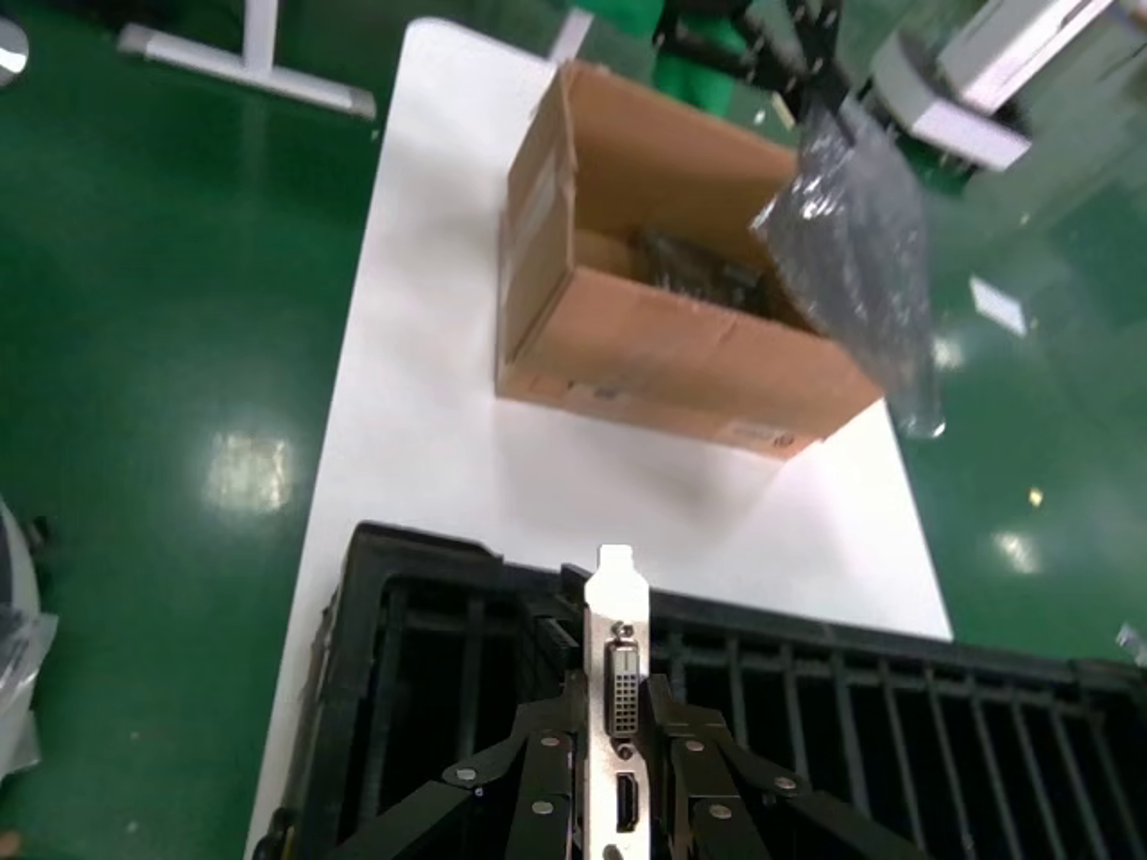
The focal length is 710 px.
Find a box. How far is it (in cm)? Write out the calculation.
Pixel: (615, 160)
Opposite edges: (663, 429), (728, 124)
Size in pixels = sqrt((728 - 663)^2 + (429 - 124)^2) = 312 px
Actual size: about 28.9 cm
Distance = focal length * actual size / size in pixels = 710 * 28.9 / 312 = 65.8 cm
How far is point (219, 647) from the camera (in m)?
1.046
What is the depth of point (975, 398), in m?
2.298
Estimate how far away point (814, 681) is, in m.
0.439
